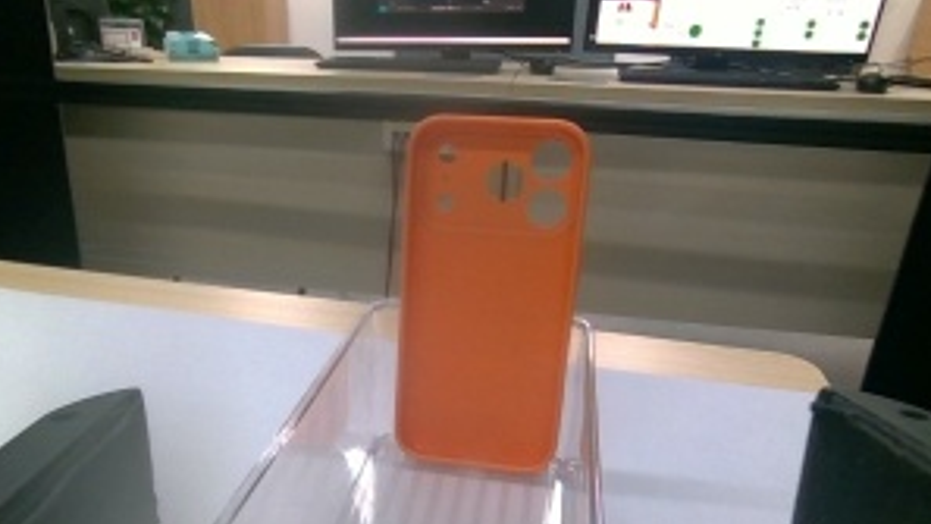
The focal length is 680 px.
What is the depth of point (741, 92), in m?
1.306
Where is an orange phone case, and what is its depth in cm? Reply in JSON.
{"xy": [499, 167], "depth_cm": 28.4}
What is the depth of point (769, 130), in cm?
96.7
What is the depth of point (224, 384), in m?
0.394
